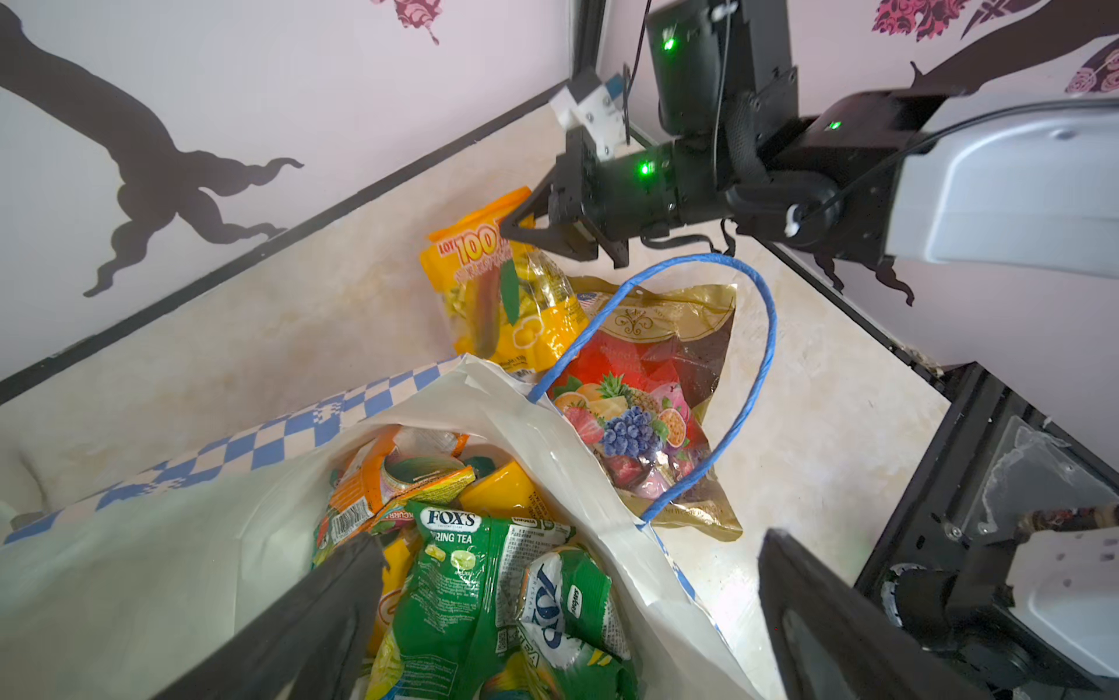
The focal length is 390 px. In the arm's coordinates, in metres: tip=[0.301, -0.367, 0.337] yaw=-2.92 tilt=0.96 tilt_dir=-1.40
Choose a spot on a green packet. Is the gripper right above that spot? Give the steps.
Green packet: at (472, 594)
Spot straight below the gripper: (541, 558)
Gap right in the image ~ -0.048 m
Gap up in the image ~ -0.021 m
Image right, in the arm's axes = (cos(yaw), sin(yaw)) = (cos(-2.92), sin(-2.92)) = (-0.976, -0.220)
Image up, in the arm's axes = (-sin(yaw), cos(yaw)) = (0.220, -0.976)
Move = gap right * image right + gap up * image up = -0.048 * (-0.976, -0.220) + (-0.021) * (0.220, -0.976) = (0.042, 0.031) m
Target = tip + move = (0.301, -0.367) + (0.042, 0.031) = (0.343, -0.336) m
Length of the move = sqrt(0.042**2 + 0.031**2) = 0.052 m
Lined up (within 0.02 m)? 0.052 >= 0.02, so no
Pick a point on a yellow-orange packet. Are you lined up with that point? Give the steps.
Yellow-orange packet: at (514, 304)
Spot straight below the gripper: (541, 558)
Gap right in the image ~ -0.028 m
Gap up in the image ~ 0.188 m
Image right, in the arm's axes = (cos(yaw), sin(yaw)) = (cos(-2.92), sin(-2.92)) = (-0.976, -0.220)
Image up, in the arm's axes = (-sin(yaw), cos(yaw)) = (0.220, -0.976)
Move = gap right * image right + gap up * image up = -0.028 * (-0.976, -0.220) + 0.188 * (0.220, -0.976) = (0.069, -0.177) m
Target = tip + move = (0.301, -0.367) + (0.069, -0.177) = (0.370, -0.544) m
Length of the move = sqrt(0.069**2 + (-0.177)**2) = 0.190 m
Lined up (within 0.02 m)? 0.190 >= 0.02, so no
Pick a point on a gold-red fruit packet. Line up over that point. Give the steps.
Gold-red fruit packet: at (654, 388)
Spot straight below the gripper: (541, 558)
Gap right in the image ~ 0.111 m
Gap up in the image ~ 0.139 m
Image right, in the arm's axes = (cos(yaw), sin(yaw)) = (cos(-2.92), sin(-2.92)) = (-0.976, -0.220)
Image up, in the arm's axes = (-sin(yaw), cos(yaw)) = (0.220, -0.976)
Move = gap right * image right + gap up * image up = 0.111 * (-0.976, -0.220) + 0.139 * (0.220, -0.976) = (-0.078, -0.160) m
Target = tip + move = (0.301, -0.367) + (-0.078, -0.160) = (0.223, -0.527) m
Length of the move = sqrt((-0.078)**2 + (-0.160)**2) = 0.178 m
Lined up to begin with (within 0.02 m)? 0.178 >= 0.02, so no
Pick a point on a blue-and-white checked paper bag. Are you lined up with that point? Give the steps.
Blue-and-white checked paper bag: at (290, 436)
Spot straight below the gripper: (541, 558)
Gap right in the image ~ -0.118 m
Gap up in the image ~ 0.046 m
Image right, in the arm's axes = (cos(yaw), sin(yaw)) = (cos(-2.92), sin(-2.92)) = (-0.976, -0.220)
Image up, in the arm's axes = (-sin(yaw), cos(yaw)) = (0.220, -0.976)
Move = gap right * image right + gap up * image up = -0.118 * (-0.976, -0.220) + 0.046 * (0.220, -0.976) = (0.125, -0.019) m
Target = tip + move = (0.301, -0.367) + (0.125, -0.019) = (0.426, -0.386) m
Length of the move = sqrt(0.125**2 + (-0.019)**2) = 0.126 m
Lined up (within 0.02 m)? 0.126 >= 0.02, so no
